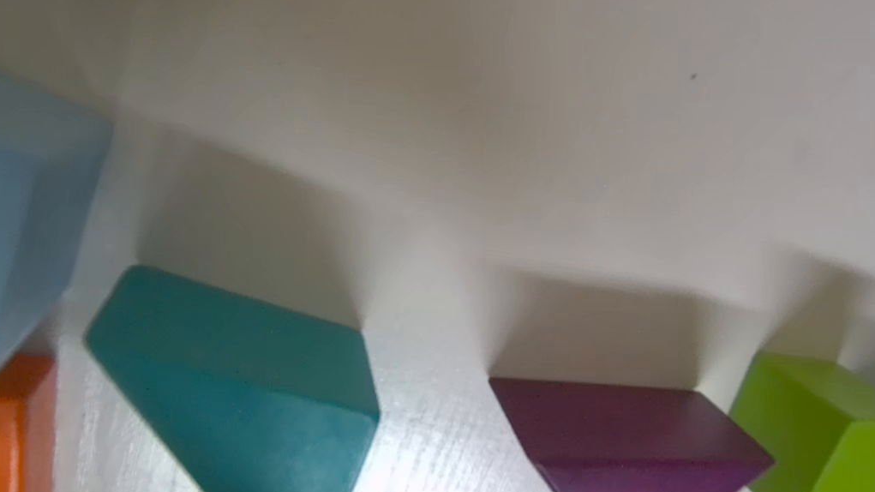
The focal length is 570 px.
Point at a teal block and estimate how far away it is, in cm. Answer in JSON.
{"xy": [242, 378], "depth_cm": 8.4}
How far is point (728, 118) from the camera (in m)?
0.118
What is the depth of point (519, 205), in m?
0.113
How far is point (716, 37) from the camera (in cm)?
11.1
